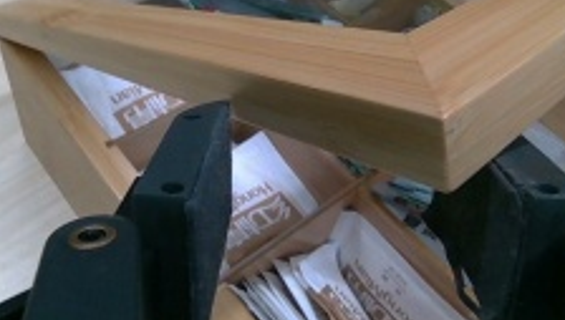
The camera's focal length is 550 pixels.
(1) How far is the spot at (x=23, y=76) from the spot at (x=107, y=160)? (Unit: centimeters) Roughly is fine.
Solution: 6 cm.
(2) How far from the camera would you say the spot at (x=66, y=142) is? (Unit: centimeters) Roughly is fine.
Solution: 22 cm.
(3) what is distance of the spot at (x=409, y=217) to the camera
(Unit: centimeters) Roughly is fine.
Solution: 21 cm.
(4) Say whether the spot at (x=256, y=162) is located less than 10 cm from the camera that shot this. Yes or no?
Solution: No.
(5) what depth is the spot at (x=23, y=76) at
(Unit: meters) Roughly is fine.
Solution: 0.23 m.
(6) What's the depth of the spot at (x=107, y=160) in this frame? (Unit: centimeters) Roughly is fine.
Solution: 21 cm.
